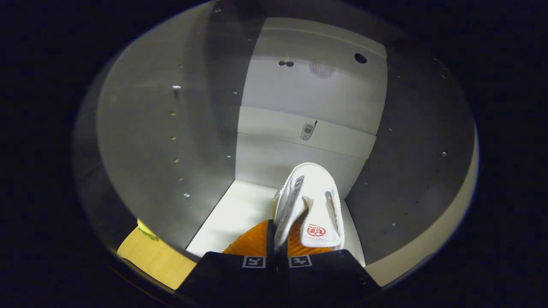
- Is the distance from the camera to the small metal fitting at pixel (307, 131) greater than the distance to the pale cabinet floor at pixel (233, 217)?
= Yes
